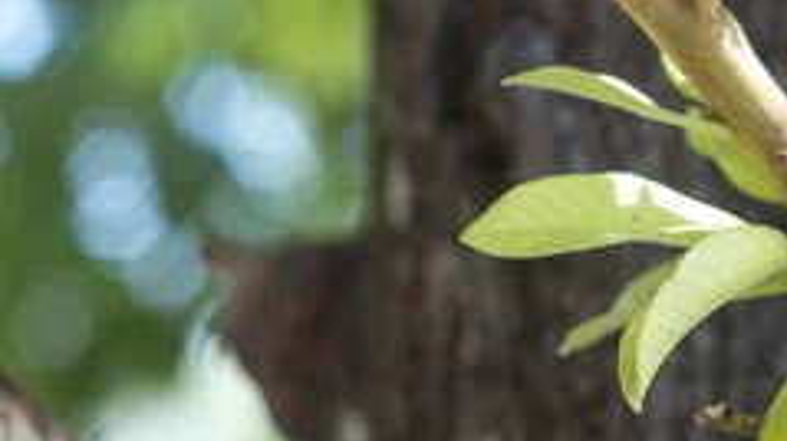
What depth would a depth sensor at the camera report for the green leaf seen at (x=591, y=215), in metres? Digits only.
0.453

What depth would a depth sensor at the camera report for the green stem seen at (x=673, y=14), in metres? Digits only.
0.443

What depth would a depth sensor at the camera report for the point at (x=564, y=208), in metres? Digits only.
0.453

how far away is the green stem seen at (x=673, y=14) from the green leaf seen at (x=591, y=215)
Answer in metres. Digits only.
0.031

